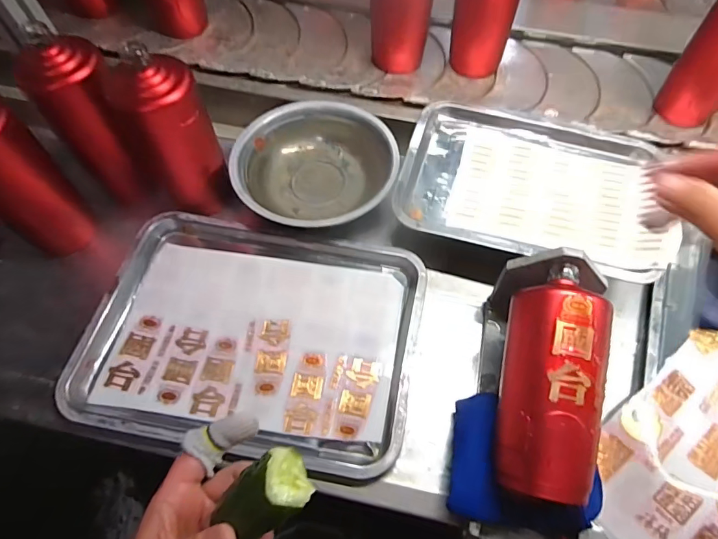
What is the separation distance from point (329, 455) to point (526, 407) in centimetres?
19.5

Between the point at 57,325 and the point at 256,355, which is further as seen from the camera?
the point at 57,325

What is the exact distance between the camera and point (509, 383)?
0.37 metres

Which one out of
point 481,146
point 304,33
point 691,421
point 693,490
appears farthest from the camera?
point 304,33

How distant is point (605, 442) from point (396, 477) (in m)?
0.21

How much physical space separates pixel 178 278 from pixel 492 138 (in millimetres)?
424

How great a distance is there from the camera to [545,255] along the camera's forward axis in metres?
0.41

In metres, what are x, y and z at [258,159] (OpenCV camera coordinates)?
(-0.129, -0.140, 0.588)

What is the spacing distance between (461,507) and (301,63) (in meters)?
0.64

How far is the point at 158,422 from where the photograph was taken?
17.06 inches

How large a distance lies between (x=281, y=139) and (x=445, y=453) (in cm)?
44.5

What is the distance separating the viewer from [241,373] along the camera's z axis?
0.47 m

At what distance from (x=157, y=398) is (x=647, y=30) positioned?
874 millimetres

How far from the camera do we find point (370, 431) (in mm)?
429

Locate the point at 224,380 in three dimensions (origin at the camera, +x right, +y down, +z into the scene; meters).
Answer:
(-0.142, 0.118, 0.465)

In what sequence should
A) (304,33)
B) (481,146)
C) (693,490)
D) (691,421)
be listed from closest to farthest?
1. (693,490)
2. (691,421)
3. (481,146)
4. (304,33)

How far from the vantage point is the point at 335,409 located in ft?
1.46

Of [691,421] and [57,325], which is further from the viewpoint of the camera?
[57,325]

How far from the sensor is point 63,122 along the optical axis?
0.52 m

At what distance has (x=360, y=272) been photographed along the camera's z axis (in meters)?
0.53

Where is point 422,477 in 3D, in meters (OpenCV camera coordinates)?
(0.062, 0.202, 0.410)

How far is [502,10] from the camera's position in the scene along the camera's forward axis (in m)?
0.60

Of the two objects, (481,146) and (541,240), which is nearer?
(541,240)
